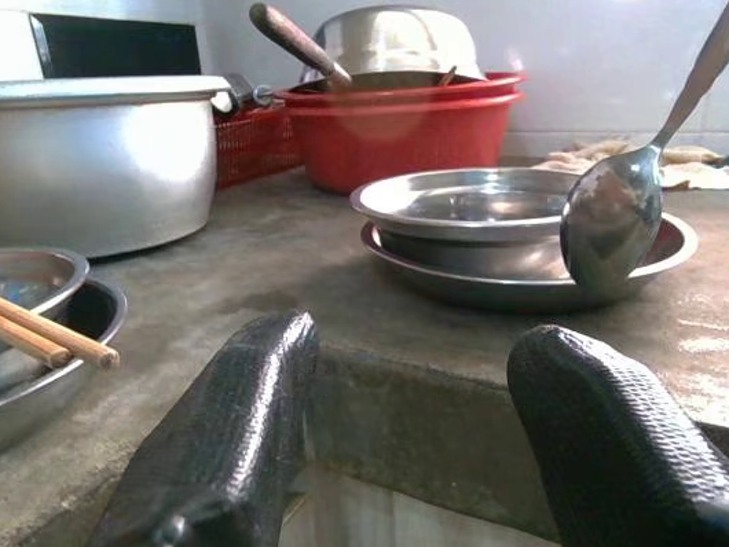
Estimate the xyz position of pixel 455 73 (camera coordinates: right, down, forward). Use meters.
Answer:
(0.086, -0.189, 0.528)

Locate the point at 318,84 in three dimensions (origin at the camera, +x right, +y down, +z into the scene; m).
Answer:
(-0.044, -0.182, 0.540)

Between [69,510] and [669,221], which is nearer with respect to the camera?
[69,510]

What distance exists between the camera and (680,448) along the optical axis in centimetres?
6.1

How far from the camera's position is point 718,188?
1.713 feet

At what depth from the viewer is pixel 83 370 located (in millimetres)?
204

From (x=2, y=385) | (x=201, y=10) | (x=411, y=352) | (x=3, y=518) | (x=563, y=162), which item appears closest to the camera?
(x=3, y=518)

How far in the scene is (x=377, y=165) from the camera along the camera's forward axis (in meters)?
0.548

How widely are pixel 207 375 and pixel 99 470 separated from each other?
140 mm

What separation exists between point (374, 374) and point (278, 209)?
32.4 cm

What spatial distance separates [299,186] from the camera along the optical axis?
0.656 meters

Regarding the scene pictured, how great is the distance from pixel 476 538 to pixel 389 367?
107 mm

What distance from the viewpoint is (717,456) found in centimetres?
6.1

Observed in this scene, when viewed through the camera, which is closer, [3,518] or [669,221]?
[3,518]

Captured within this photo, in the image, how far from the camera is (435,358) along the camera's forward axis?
245mm

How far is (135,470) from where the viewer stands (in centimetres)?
6.0

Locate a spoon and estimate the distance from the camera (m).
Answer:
(616,216), 0.219 m

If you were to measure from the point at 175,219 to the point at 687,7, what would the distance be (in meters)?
0.598
